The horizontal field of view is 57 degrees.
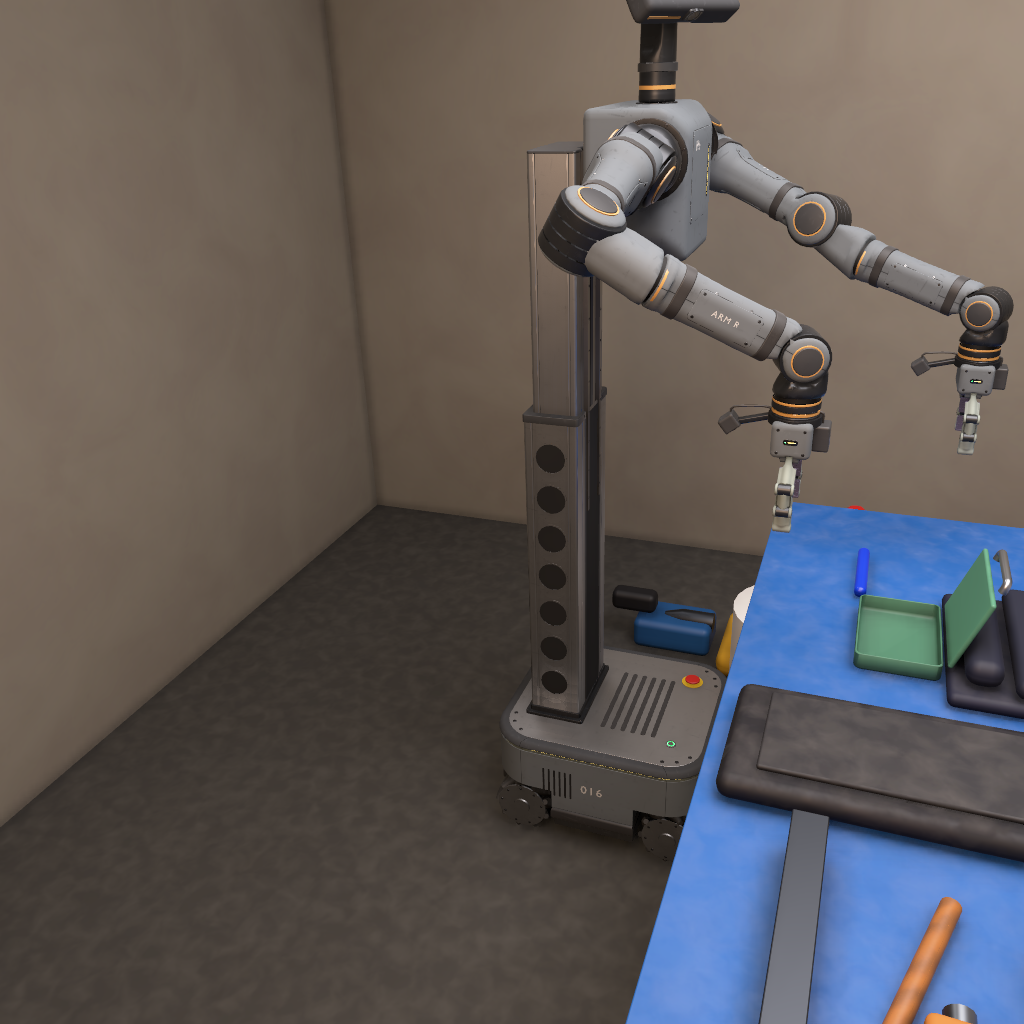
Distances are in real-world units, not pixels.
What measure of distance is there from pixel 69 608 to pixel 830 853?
188.8 cm

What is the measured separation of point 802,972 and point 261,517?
7.909 ft

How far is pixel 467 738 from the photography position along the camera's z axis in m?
2.413

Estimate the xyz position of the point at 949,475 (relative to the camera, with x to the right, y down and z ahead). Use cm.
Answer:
(133.2, -11.1, 289.7)

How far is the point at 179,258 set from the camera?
2512 mm

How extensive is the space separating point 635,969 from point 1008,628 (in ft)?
3.052

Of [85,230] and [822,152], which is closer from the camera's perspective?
[85,230]

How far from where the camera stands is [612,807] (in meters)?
1.995

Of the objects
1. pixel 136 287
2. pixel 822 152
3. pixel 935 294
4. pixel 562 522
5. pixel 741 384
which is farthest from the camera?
pixel 741 384

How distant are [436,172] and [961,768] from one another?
2.520 meters

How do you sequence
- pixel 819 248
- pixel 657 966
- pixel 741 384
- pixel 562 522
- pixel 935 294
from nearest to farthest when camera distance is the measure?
pixel 657 966
pixel 935 294
pixel 819 248
pixel 562 522
pixel 741 384

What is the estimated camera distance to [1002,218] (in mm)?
2567

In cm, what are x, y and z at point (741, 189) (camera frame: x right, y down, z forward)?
(41.3, -58.0, 171.2)

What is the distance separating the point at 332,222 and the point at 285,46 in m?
0.550

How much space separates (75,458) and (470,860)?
1310mm

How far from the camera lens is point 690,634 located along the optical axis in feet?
8.775

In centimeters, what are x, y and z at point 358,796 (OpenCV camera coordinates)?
(-36.1, 66.9, 223.6)

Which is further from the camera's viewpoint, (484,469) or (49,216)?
(484,469)

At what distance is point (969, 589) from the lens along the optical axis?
1.413 meters

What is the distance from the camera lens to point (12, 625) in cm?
214.9

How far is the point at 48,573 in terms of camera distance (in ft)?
7.309

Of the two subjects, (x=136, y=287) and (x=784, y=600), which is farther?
(x=136, y=287)

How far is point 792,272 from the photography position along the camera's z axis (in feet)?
9.239
